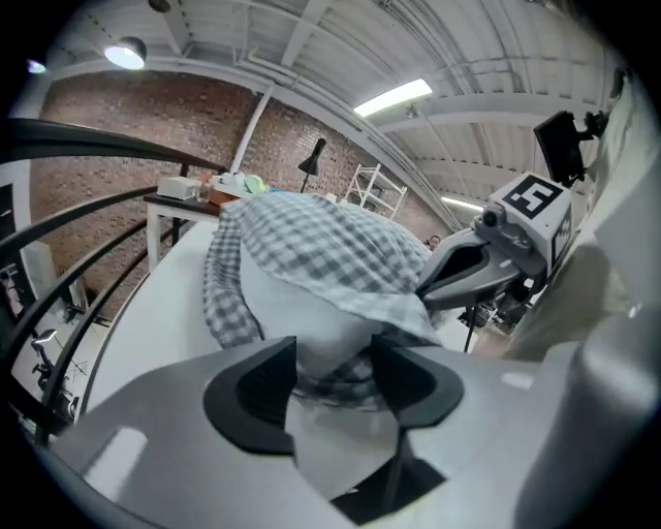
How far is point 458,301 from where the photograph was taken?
12.0 centimetres

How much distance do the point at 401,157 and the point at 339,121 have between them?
1531 millimetres

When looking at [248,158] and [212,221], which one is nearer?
[212,221]

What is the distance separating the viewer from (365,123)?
2.237 m

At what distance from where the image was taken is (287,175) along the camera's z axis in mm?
2528

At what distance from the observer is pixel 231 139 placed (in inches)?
73.06

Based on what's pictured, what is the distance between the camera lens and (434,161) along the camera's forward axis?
9.516ft

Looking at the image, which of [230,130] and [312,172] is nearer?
[312,172]

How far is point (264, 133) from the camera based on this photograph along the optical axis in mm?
2032

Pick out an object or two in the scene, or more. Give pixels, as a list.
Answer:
- lifted hem [341, 258]
- bare white pillow [300, 301]

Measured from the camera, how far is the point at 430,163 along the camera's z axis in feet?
9.851

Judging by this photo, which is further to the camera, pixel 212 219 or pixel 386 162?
pixel 386 162

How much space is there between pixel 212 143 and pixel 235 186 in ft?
8.023

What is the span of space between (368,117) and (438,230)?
15.863 ft

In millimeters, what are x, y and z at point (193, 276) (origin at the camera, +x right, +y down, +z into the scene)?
(-230, 24, 202)

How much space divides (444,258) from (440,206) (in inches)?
232.46

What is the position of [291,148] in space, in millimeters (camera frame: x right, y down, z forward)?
(-766, -1992, 2339)

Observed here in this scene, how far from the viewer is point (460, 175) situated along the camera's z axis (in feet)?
7.854
